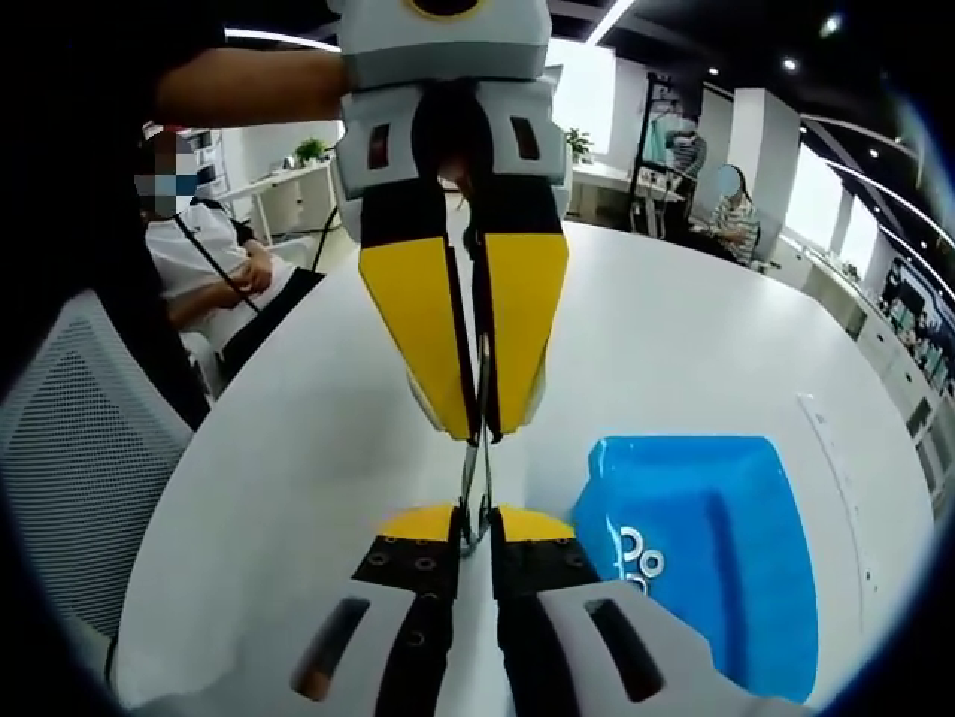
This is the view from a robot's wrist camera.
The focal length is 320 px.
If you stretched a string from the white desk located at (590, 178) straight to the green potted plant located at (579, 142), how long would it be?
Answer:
40.9 in
